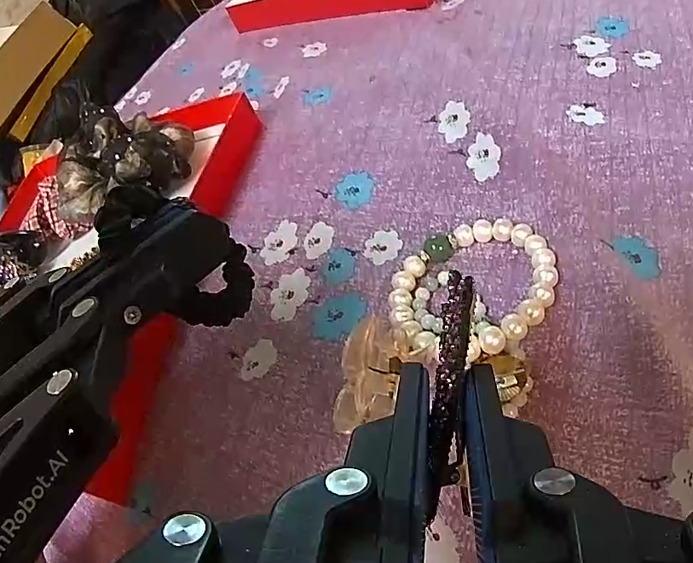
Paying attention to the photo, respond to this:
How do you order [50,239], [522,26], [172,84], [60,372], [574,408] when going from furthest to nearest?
[172,84], [50,239], [522,26], [574,408], [60,372]

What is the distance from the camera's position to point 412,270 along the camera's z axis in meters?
0.220

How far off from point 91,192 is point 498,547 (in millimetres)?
333

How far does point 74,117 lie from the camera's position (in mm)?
1021

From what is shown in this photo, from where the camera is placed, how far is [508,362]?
174 millimetres

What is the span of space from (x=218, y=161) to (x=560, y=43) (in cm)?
22.5

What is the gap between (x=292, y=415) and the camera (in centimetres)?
20.7

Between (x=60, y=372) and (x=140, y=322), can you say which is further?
(x=140, y=322)

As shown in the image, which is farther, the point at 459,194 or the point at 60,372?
the point at 459,194

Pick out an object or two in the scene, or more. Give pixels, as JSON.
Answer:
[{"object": "beaded clip", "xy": [455, 327]}]

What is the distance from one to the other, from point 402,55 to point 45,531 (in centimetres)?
34.4

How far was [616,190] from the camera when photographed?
205 mm

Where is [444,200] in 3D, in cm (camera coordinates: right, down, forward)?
(4.6, -3.8, 24.3)

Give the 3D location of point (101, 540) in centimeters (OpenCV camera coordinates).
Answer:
(-12.1, 12.2, 20.8)

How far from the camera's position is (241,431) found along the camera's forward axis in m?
0.213

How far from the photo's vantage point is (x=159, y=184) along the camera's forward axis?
330 mm

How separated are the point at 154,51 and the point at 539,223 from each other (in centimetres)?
129.1

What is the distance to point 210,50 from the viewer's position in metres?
0.519
